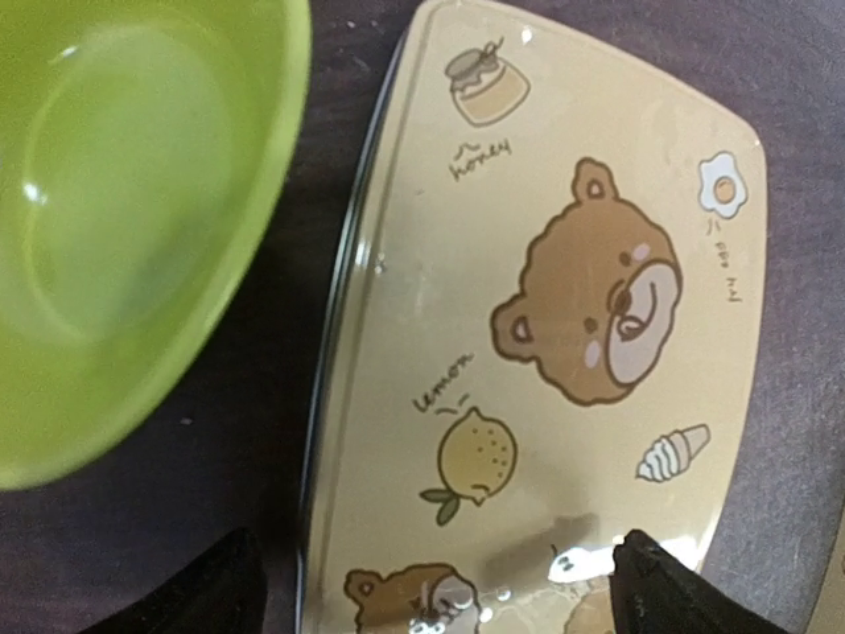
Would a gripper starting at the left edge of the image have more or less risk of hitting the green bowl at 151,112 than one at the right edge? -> more
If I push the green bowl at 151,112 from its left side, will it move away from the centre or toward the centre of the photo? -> toward the centre
